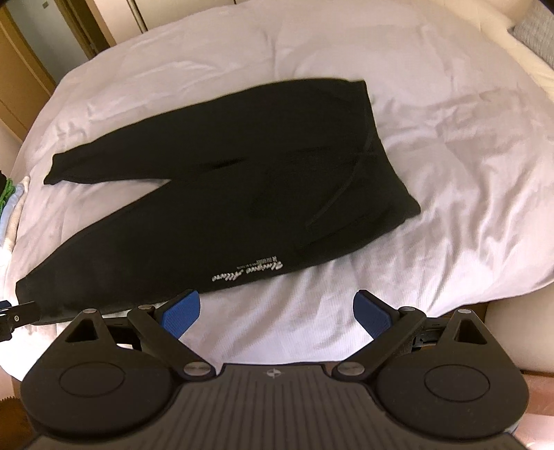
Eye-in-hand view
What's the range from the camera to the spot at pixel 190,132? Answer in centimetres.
47.8 cm.
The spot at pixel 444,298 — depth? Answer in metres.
0.332 m.
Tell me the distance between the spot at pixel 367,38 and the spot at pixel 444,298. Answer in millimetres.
591 mm.
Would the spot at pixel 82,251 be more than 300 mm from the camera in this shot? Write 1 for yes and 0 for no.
1
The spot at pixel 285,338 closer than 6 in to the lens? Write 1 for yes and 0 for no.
0
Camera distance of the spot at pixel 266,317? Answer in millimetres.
349 mm.
